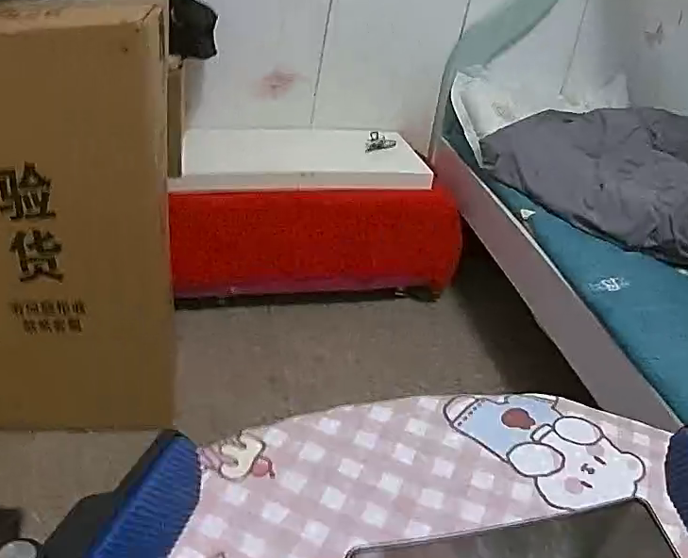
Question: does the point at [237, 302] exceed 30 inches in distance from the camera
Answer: Yes.

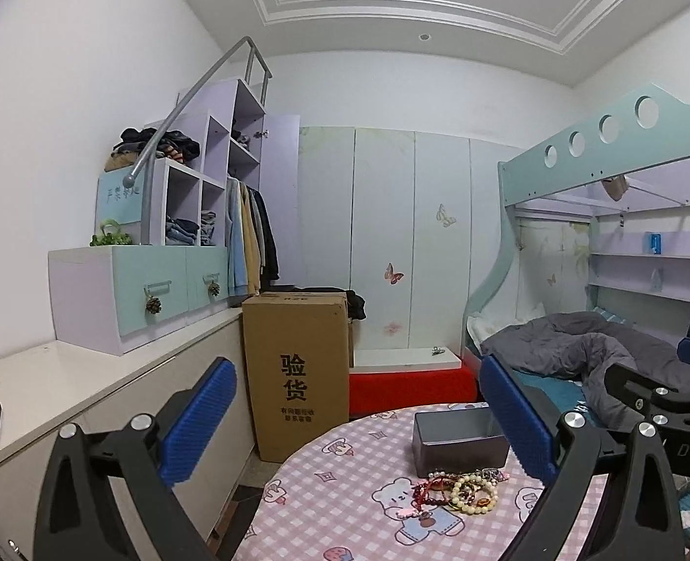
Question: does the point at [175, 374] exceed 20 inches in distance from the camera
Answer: Yes.

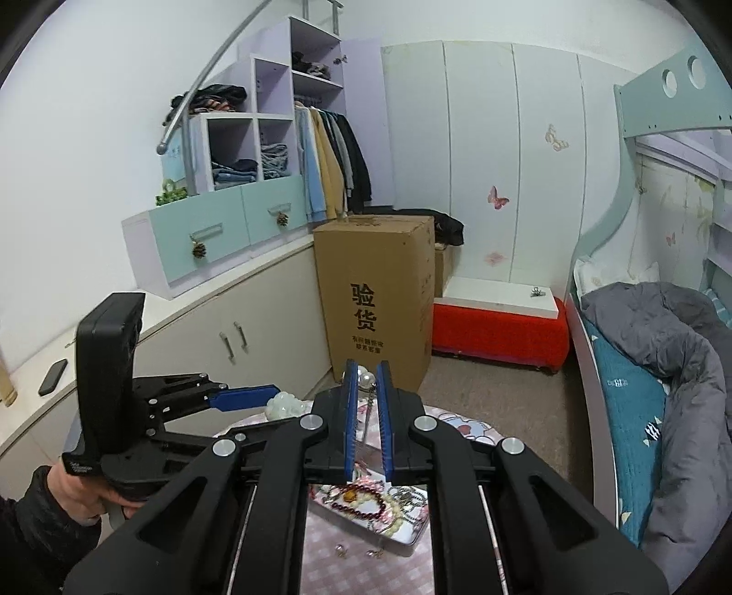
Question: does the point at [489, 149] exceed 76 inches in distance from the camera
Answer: No.

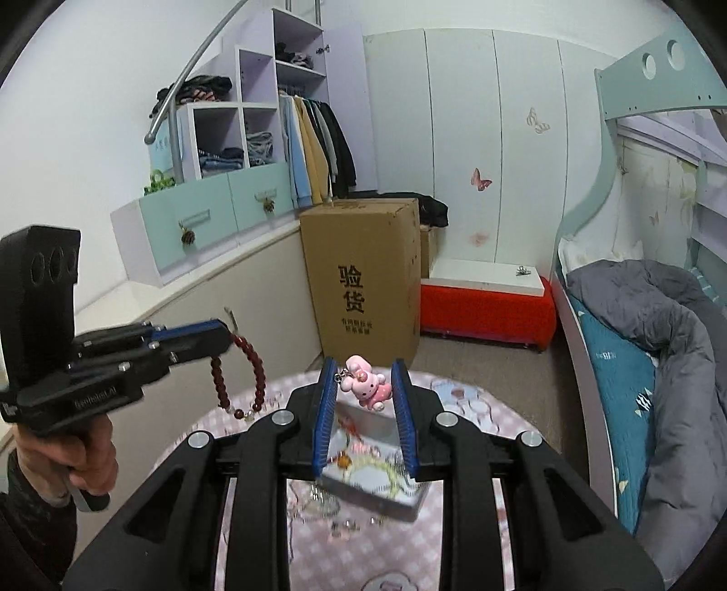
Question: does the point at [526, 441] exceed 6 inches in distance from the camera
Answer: No.

